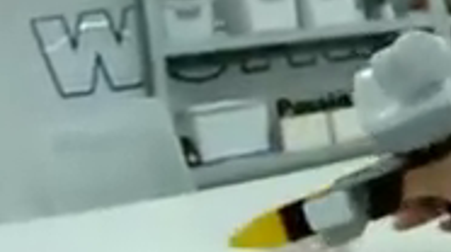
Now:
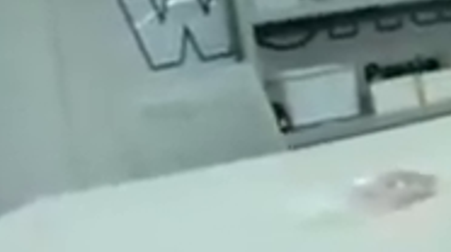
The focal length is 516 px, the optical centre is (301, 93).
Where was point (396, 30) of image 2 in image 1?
[309, 66]
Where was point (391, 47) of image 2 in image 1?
[304, 83]
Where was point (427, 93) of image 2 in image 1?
[338, 130]
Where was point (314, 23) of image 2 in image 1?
[227, 56]
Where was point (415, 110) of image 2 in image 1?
[325, 148]
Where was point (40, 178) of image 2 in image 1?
out of view
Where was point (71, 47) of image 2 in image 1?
out of view
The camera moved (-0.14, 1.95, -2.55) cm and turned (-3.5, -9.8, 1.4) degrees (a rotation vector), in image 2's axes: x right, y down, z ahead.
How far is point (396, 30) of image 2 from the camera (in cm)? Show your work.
In image 1: (309, 66)
Lens distortion: small
Corrected for the turn = (309, 66) rotated by (3.5, 9.8, -1.4) degrees = (398, 32)
Shift in x = 398 - 396 = 2 px, too small to triangulate
Estimated depth ≈ 331.7 cm
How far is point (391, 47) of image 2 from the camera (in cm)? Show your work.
In image 1: (304, 83)
Lens distortion: small
Corrected for the turn = (304, 83) rotated by (3.5, 9.8, -1.4) degrees = (393, 50)
Shift in y = 50 - 47 = 3 px, too small to triangulate
Estimated depth ≈ 331.1 cm
